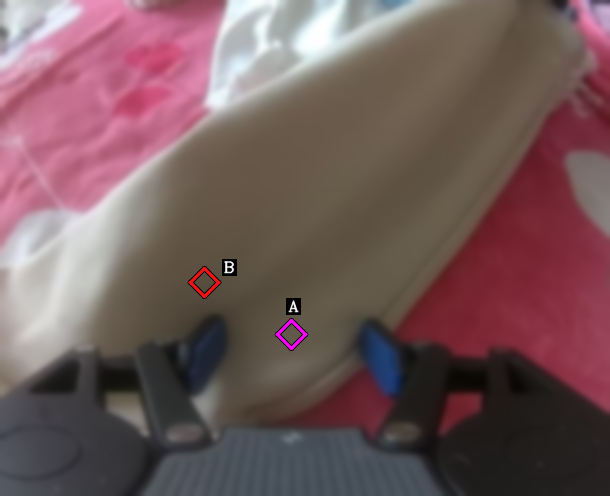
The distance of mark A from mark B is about 3.9 centimeters.
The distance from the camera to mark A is 13.9 centimeters.
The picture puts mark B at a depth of 12.7 centimeters.
